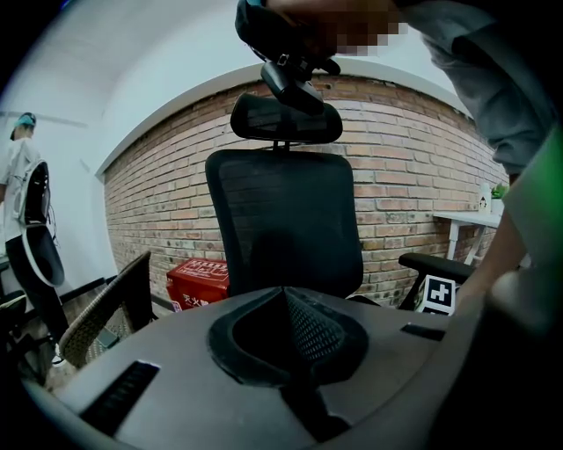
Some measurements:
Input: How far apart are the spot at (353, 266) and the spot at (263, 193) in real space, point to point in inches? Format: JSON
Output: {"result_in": 15.2}
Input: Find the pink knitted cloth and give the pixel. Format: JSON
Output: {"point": null}
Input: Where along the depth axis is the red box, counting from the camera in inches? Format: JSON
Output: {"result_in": 18.8}
